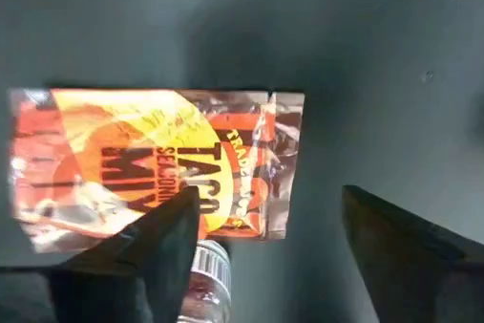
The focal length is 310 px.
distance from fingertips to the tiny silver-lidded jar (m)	0.060
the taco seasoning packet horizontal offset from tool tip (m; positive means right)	-0.057
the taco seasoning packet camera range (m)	0.141
